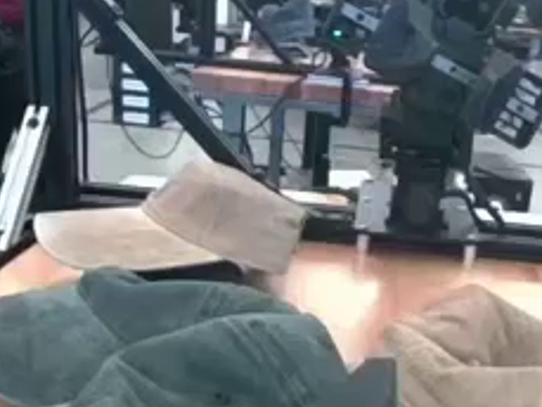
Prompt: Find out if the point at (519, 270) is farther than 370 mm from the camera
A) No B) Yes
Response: B

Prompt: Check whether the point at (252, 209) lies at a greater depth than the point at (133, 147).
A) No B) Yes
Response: A

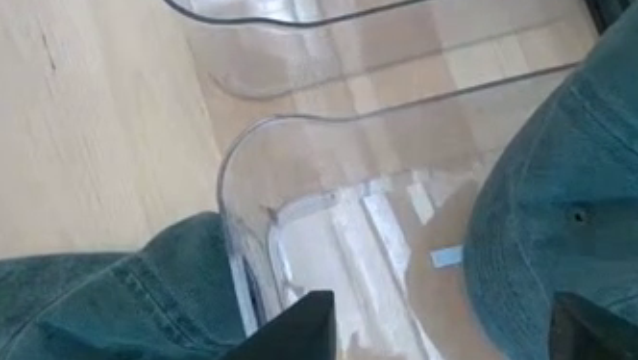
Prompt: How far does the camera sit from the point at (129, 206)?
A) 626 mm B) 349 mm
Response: B

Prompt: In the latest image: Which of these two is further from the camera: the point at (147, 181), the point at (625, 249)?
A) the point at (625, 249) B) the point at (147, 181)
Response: B

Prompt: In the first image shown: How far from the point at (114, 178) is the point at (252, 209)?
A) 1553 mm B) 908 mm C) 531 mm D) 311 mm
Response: D

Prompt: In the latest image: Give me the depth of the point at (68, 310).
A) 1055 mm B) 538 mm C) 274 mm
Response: C

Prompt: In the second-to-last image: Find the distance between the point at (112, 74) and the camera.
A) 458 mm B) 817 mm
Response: B

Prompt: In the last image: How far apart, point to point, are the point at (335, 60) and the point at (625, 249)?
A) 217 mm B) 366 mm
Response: A

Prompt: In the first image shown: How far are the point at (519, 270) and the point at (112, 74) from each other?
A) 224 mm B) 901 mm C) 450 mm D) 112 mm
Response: C

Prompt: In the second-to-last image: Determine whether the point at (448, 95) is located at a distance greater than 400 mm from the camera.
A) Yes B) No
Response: A

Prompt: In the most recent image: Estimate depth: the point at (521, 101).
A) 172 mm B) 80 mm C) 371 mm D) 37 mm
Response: C

